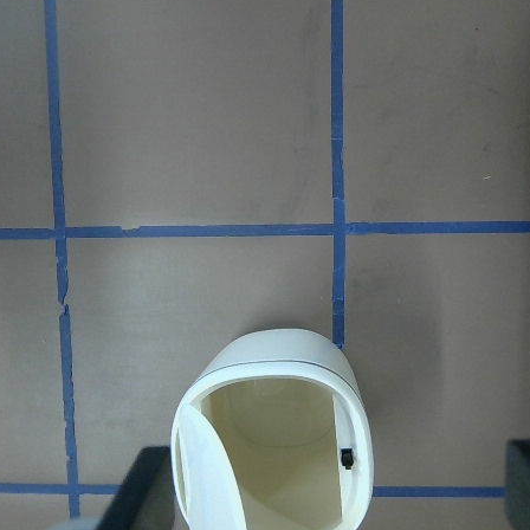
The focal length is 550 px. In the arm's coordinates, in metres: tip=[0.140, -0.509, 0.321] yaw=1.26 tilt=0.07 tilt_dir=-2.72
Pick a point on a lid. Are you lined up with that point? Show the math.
Lid: at (212, 493)
Going straight down, the gripper lands at: (326, 308)
Error right in the image: about -0.073 m
Error up in the image: about -0.096 m
Image right, in the arm's axes = (cos(yaw), sin(yaw)) = (cos(1.26), sin(1.26)) = (0.306, 0.952)
Image up, in the arm's axes = (-sin(yaw), cos(yaw)) = (-0.952, 0.306)
Move = error right * image right + error up * image up = -0.073 * (0.306, 0.952) + (-0.096) * (-0.952, 0.306) = (0.069, -0.099) m
Goal = tip + move = (0.140, -0.509) + (0.069, -0.099) = (0.209, -0.608) m
Distance to move = sqrt(0.069^2 + (-0.099)^2) = 0.121 m
Lined up (within 0.02 m)? 0.121 >= 0.02, so no
